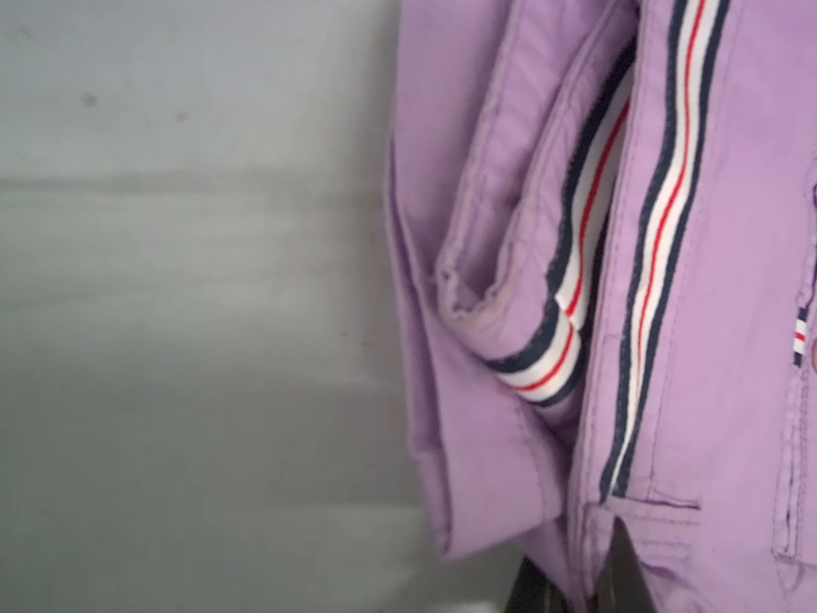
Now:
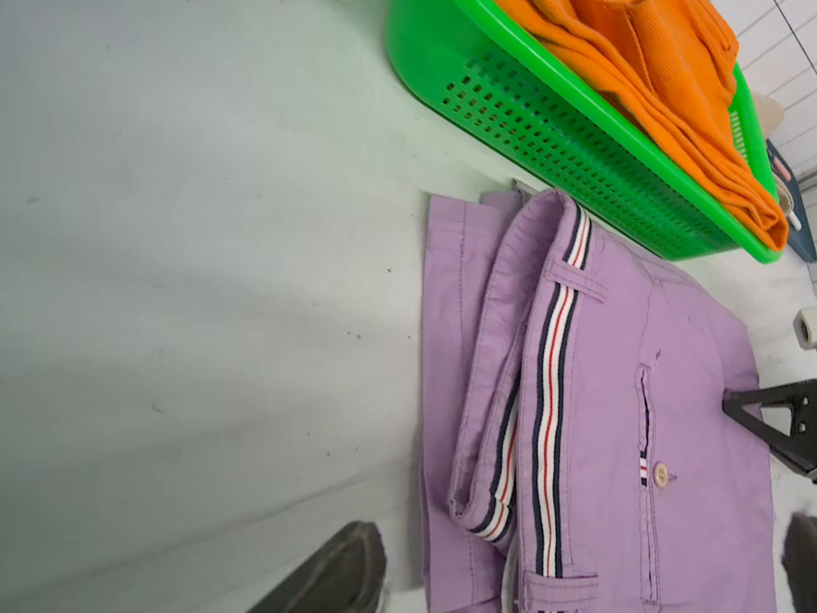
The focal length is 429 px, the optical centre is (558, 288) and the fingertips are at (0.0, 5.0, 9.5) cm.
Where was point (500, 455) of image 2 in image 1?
[568, 213]
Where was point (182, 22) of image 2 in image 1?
out of view
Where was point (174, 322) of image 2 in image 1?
out of view
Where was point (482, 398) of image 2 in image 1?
[535, 77]
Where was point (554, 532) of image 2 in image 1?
[637, 415]
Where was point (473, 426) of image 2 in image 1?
[513, 127]
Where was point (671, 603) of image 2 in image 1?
out of view
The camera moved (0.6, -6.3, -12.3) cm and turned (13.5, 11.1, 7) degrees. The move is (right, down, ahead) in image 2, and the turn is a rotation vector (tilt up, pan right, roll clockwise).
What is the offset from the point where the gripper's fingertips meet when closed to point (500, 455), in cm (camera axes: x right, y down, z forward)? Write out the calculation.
In image 1: (568, 213)
Lens distortion: small, but non-square pixels can throw off triangulation
Estimated depth ≈ 20.1 cm
Right of the camera ≈ -2.8 cm
Down from the camera ≈ 7.3 cm
From the fingertips = (right, down, depth) − fingertips = (-2.8, 7.3, 20.1) − (0.0, 5.0, 9.5) = (-2.8, 2.3, 10.6) cm
Between the fingers? no
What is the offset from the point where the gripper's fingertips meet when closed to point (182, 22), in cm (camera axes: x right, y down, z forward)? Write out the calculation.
In image 1: out of view, so can't triangulate
Estimated depth ≈ 18.5 cm
Right of the camera ≈ -16.3 cm
Down from the camera ≈ -10.8 cm
From the fingertips = (right, down, depth) − fingertips = (-16.3, -10.8, 18.5) − (0.0, 5.0, 9.5) = (-16.3, -15.8, 9.0) cm
Between the fingers? no
